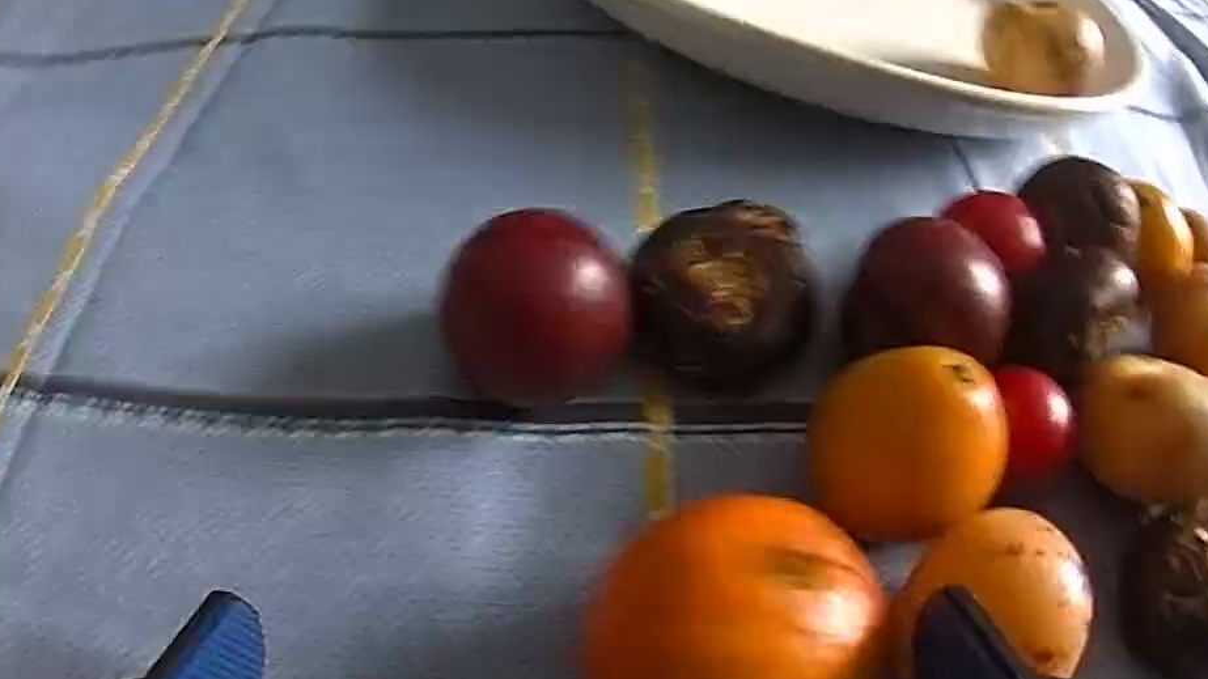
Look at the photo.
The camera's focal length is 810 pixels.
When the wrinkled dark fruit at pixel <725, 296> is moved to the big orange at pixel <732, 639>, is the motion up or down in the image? Down
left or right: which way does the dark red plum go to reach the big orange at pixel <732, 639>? Right
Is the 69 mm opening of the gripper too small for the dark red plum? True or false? False
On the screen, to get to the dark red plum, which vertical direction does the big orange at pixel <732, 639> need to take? Up
